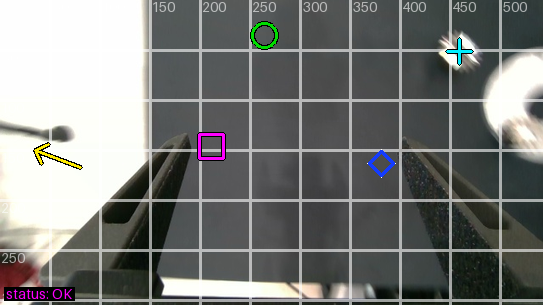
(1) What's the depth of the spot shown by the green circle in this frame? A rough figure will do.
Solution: Roughly 42 cm
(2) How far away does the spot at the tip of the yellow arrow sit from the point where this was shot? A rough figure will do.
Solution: Roughly 122 cm
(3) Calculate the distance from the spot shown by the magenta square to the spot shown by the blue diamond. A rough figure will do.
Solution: Roughly 26 cm
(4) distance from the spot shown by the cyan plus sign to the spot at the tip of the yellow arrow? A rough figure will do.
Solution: Roughly 157 cm
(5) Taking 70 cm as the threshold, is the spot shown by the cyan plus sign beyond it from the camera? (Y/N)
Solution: N
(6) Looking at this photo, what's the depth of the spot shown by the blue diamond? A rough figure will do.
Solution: Roughly 40 cm
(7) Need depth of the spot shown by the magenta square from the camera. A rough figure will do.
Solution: Roughly 44 cm
